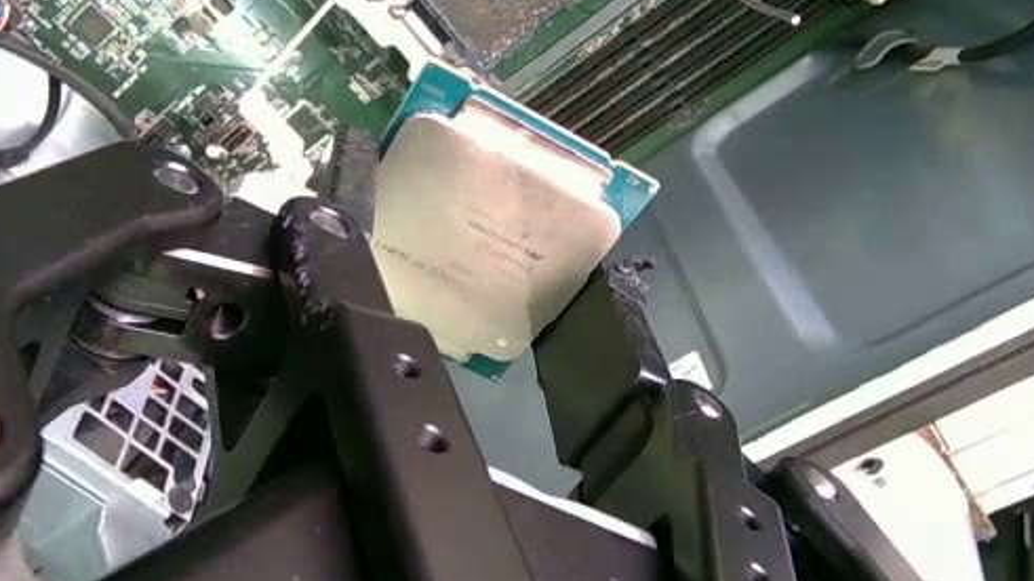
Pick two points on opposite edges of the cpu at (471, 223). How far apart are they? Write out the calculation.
Real size ~ 4.1 cm
Edges: (378, 170), (581, 285)
Size in the image = sqrt((581 - 378)**2 + (285 - 170)**2) = 233 px
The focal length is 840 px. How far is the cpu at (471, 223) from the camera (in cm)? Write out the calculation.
Depth = focal length * real size / size in the image = 840 * 4.1 / 233 = 14.8 cm
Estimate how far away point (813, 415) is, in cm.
18.2
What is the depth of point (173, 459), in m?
0.323
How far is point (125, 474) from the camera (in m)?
0.301
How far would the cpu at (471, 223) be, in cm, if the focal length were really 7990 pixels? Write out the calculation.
Depth = focal length * real size / size in the image = 7990 * 4.1 / 233 = 140.6 cm
